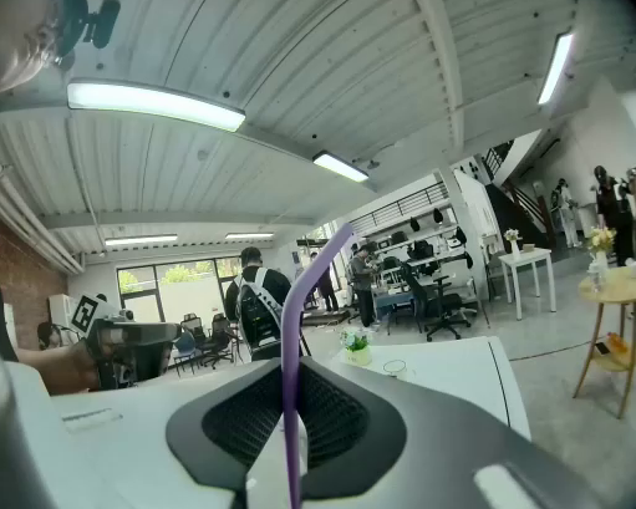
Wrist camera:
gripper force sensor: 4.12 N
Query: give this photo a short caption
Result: gripper holding a purple straw in a busy workspace
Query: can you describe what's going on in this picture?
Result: a gripper is holding a purple bendy straw upright over a white table in a big, bright workshop or office. behind it are several people, office chairs, shelves and small tables with flowers. there's a white ceiling with long strip lights overhead.
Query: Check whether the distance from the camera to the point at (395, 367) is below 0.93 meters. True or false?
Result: true
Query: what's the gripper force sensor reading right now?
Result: 4.12 N
